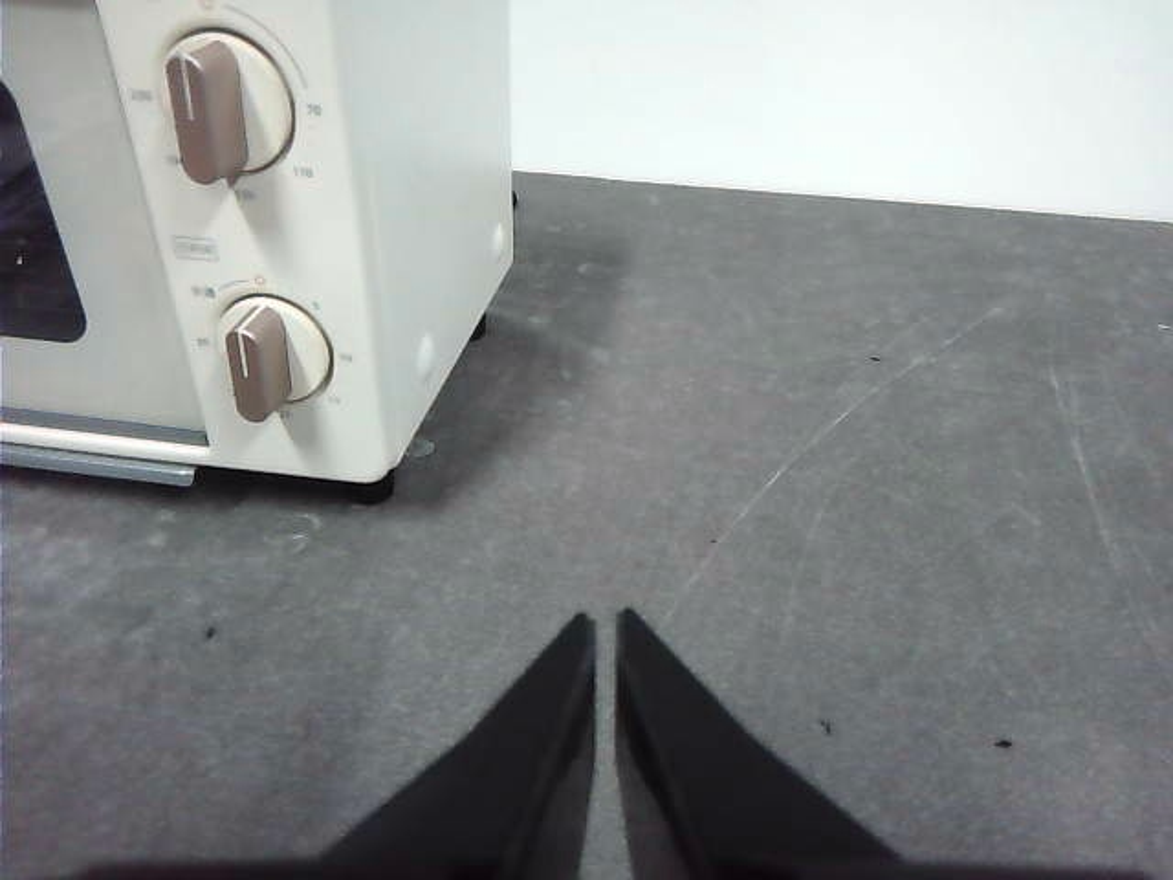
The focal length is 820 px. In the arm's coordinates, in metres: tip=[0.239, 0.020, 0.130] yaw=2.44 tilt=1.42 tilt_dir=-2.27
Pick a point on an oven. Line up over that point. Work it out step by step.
Oven: at (393, 200)
Spot straight below the gripper: below the picture
Offset right in the picture: about -0.066 m
Offset up in the picture: about 0.168 m
Picture right, in the arm's axes = (cos(yaw), sin(yaw)) = (cos(2.44), sin(2.44)) = (-0.764, 0.645)
Picture up, in the arm's axes = (-sin(yaw), cos(yaw)) = (-0.645, -0.764)
Move = offset right * picture right + offset up * picture up = -0.066 * (-0.764, 0.645) + 0.168 * (-0.645, -0.764) = (-0.058, -0.171) m
Goal = tip + move = (0.239, 0.020) + (-0.058, -0.171) = (0.181, -0.151) m
Distance to move = sqrt((-0.058)^2 + (-0.171)^2) = 0.181 m
Lined up to begin with (within 0.02 m)? 0.181 >= 0.02, so no
